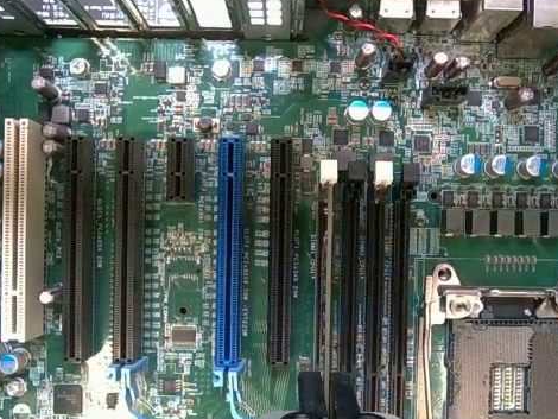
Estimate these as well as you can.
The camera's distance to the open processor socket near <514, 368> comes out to 18.5 centimeters.
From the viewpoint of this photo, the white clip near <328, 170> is 17.5 centimeters away.
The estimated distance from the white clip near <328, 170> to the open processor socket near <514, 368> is 11.3 centimeters.
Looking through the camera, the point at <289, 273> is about 18.6 centimeters away.
